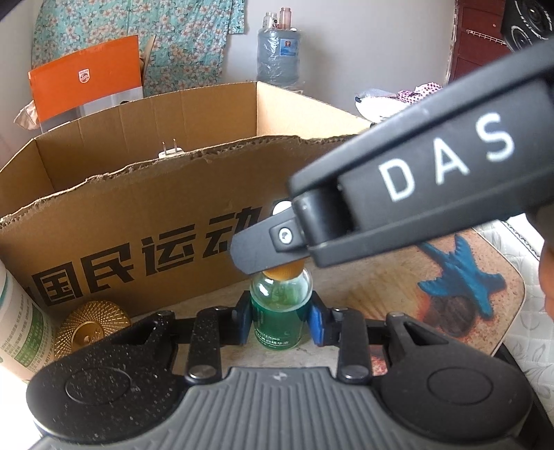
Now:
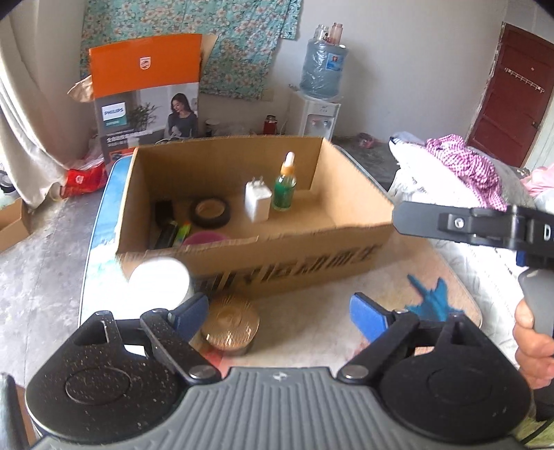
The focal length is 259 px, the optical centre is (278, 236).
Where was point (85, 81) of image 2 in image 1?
[29, 106]
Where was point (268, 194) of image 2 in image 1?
hidden
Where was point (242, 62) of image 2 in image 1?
[193, 65]
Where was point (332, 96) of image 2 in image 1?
[292, 82]
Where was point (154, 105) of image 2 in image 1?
hidden
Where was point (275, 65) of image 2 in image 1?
[228, 63]
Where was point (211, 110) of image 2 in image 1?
hidden
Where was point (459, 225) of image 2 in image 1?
moved
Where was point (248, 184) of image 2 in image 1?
[162, 153]
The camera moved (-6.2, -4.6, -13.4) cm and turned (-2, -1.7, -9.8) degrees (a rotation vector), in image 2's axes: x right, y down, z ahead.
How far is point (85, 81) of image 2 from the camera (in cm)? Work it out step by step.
In image 1: (29, 106)
Lens distortion: too large to triangulate
Depth ≈ 64.8 cm
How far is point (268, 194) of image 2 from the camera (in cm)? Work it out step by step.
In image 1: hidden, so can't triangulate
Depth ≈ 39.3 cm
